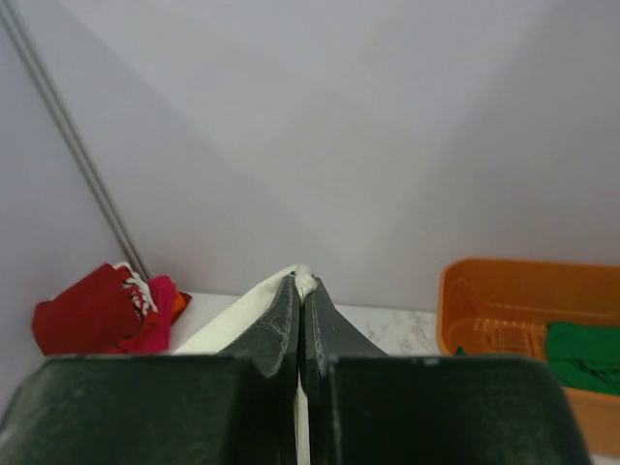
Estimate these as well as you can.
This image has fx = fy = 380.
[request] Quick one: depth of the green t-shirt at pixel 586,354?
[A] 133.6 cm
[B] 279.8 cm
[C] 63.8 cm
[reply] [C]
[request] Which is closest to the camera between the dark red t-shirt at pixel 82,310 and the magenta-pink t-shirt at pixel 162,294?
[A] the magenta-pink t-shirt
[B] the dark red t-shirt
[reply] [B]
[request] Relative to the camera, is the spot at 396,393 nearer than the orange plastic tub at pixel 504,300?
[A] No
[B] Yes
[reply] [B]
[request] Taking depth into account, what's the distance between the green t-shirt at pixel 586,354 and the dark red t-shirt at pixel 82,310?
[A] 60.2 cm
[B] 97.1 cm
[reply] [B]
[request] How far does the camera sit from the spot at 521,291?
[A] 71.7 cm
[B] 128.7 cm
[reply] [A]
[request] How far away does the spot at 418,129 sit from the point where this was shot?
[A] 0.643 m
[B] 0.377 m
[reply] [A]
